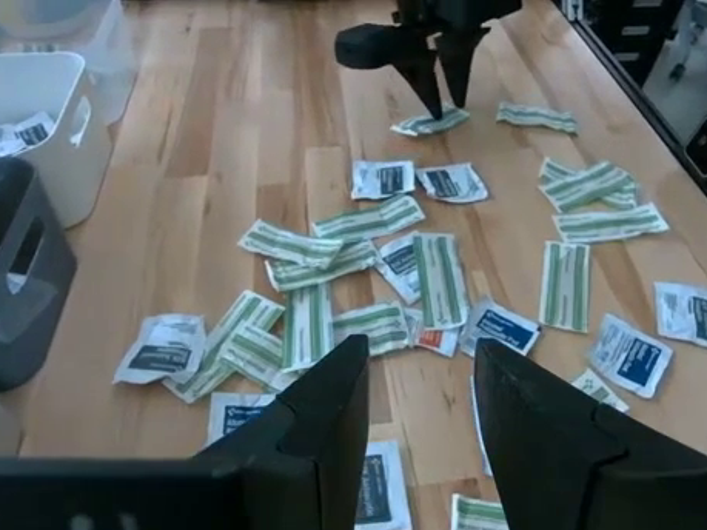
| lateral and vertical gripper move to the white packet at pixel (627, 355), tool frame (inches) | 6 to the right / 4 down |
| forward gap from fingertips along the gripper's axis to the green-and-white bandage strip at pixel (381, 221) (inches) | 12 |
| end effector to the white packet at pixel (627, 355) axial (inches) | 8 |
